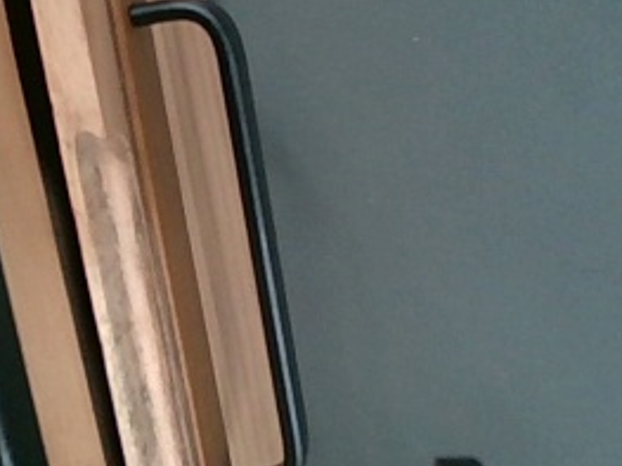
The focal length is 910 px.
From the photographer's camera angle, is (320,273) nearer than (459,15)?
No

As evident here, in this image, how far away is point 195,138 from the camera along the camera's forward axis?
0.32 meters

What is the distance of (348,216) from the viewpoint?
16.37 inches

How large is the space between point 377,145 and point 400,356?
0.326ft

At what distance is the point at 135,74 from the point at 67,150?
0.04 meters

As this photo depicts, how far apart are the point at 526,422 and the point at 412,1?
197 millimetres

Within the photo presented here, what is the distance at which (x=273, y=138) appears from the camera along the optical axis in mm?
410

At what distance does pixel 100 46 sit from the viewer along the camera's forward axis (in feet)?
0.82

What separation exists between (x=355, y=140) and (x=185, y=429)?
16.4 cm

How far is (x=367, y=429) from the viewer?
0.45 metres

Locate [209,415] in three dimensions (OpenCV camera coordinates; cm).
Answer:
(-3.5, 6.0, 30.8)

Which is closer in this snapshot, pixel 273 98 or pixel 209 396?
pixel 209 396

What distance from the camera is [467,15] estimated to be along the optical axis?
385 mm

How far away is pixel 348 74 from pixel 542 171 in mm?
92

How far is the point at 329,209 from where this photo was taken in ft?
1.36

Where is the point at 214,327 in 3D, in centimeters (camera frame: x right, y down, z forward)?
(-3.5, 3.3, 32.4)

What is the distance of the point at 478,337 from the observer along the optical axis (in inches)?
16.74

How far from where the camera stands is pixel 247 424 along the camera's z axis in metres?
0.35

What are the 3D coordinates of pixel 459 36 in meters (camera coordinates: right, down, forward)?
(0.062, -0.083, 0.388)

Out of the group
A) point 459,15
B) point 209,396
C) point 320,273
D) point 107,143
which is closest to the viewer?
point 107,143

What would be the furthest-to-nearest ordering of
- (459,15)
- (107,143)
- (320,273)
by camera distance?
1. (320,273)
2. (459,15)
3. (107,143)

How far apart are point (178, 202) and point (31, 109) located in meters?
0.06
